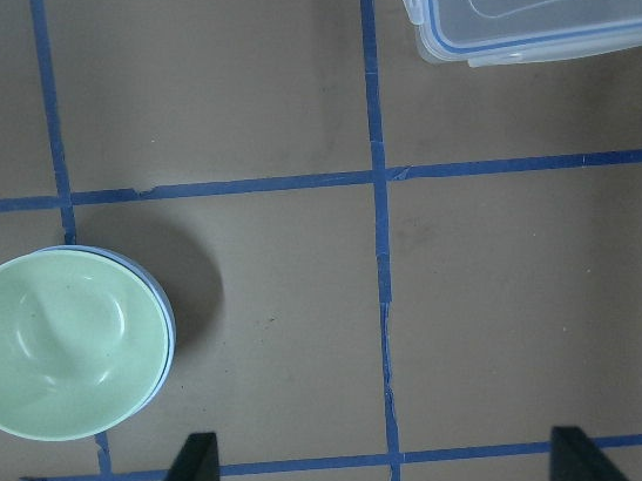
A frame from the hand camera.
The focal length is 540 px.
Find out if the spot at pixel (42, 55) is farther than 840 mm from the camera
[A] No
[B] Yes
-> [A] No
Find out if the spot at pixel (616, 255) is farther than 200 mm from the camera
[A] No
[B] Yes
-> [B] Yes
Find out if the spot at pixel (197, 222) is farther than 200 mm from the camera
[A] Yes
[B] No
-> [A] Yes
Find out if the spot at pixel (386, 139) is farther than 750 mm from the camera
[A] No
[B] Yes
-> [A] No
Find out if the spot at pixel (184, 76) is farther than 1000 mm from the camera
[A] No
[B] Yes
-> [A] No
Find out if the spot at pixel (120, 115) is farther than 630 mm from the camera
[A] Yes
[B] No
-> [B] No
